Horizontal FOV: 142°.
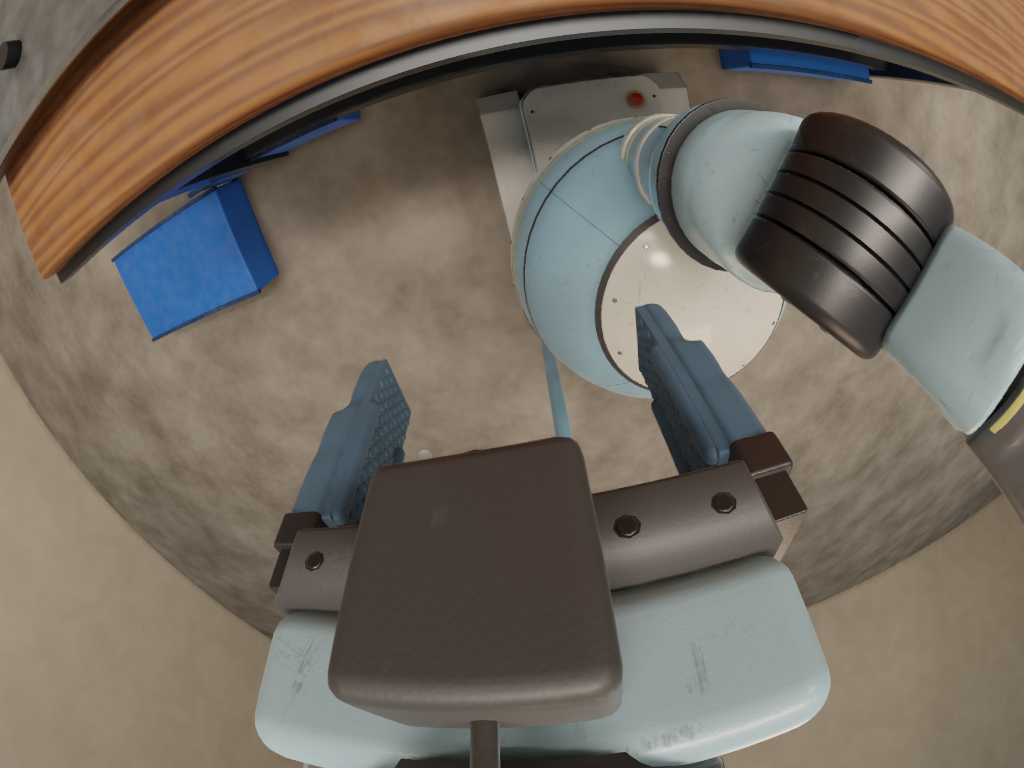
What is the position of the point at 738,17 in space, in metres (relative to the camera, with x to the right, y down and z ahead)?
(0.226, -0.365, 0.251)

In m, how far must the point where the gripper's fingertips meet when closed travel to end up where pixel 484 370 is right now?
1.319

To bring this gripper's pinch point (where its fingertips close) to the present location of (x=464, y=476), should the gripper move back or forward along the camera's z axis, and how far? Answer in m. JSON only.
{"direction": "back", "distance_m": 0.104}

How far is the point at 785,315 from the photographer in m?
1.353

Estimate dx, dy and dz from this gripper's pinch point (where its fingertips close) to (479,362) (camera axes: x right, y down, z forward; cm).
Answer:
(-11.6, -6.7, 129.5)

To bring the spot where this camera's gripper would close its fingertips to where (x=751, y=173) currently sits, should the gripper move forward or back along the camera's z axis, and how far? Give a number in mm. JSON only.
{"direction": "forward", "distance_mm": 101}

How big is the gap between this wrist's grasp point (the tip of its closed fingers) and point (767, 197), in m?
0.217

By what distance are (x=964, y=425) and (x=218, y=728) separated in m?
4.917

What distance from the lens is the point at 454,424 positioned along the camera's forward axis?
5.310 ft

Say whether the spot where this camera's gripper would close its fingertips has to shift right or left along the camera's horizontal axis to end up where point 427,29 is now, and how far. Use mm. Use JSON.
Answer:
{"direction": "left", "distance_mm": 71}

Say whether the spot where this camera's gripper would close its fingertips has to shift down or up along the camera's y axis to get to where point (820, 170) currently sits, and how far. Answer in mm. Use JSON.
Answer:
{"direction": "up", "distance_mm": 118}

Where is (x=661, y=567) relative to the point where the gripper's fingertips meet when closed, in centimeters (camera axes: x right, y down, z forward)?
(2.2, 3.7, -10.0)

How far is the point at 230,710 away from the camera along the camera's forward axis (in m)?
2.480

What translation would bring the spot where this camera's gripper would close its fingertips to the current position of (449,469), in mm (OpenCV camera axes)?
(-10, 20, -103)

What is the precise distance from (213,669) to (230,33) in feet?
15.225

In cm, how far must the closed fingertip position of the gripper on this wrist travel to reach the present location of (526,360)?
129.8

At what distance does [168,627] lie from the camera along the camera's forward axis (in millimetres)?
2277

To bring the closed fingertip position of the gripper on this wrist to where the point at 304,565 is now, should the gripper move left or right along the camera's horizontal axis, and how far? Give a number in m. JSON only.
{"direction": "left", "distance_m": 0.043}

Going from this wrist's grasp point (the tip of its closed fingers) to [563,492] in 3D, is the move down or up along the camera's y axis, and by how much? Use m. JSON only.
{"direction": "down", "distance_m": 0.021}

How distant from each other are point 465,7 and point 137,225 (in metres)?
1.624
